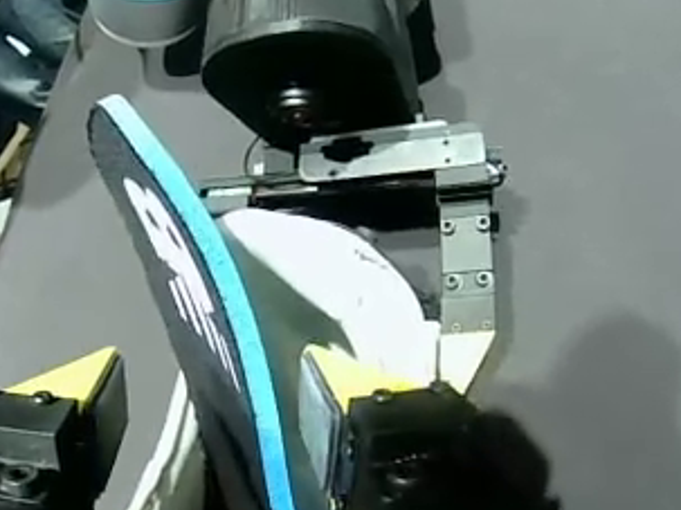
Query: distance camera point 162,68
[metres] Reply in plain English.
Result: From the lens, point 162,68 is about 0.377 metres away.
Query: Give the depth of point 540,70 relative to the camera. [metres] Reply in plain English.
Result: Point 540,70 has a depth from the camera of 0.248 metres.
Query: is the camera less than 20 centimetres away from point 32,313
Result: No
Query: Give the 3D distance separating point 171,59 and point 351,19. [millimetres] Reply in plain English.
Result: Between point 171,59 and point 351,19, the distance is 307 millimetres.
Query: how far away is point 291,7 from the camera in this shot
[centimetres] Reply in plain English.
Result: From the lens, point 291,7 is about 12.6 centimetres away.
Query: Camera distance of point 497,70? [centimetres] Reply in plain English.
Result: The depth of point 497,70 is 25.9 centimetres.
